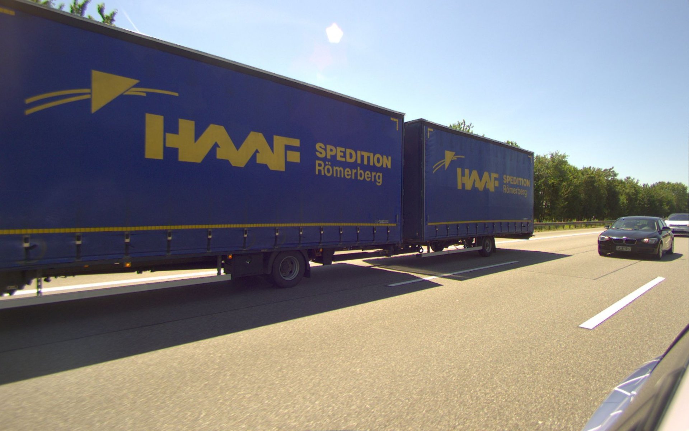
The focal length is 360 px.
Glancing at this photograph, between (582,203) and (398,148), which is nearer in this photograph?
(398,148)

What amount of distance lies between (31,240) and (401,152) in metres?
7.37

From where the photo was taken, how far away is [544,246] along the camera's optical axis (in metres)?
15.9

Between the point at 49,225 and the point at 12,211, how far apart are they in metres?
0.44

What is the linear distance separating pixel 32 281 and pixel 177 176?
7.25 feet

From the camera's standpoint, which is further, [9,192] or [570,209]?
[570,209]

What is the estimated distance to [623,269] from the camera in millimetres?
9268

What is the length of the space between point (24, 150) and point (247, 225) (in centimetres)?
312

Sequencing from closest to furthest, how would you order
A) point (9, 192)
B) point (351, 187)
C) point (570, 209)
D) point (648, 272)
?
point (9, 192) < point (351, 187) < point (648, 272) < point (570, 209)

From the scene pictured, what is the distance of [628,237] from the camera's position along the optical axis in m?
12.1

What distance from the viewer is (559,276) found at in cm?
828

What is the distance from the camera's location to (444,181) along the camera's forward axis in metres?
10.4

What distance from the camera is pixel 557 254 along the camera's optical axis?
1235 centimetres

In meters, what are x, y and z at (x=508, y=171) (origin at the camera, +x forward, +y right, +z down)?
(13.15, 6.23, -1.42)

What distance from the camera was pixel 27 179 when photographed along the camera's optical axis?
177 inches

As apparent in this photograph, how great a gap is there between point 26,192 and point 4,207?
27cm

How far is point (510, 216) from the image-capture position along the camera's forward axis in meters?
13.2

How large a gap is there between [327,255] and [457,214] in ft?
14.8

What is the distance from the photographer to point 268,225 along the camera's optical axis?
257 inches

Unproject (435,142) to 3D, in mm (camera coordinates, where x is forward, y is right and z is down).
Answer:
(10081, 2719, -1877)

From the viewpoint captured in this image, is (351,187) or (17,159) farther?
(351,187)

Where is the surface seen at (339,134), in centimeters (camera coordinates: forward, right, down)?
(772, 0, -161)

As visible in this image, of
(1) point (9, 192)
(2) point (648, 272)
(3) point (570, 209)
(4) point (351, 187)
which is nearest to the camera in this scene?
(1) point (9, 192)
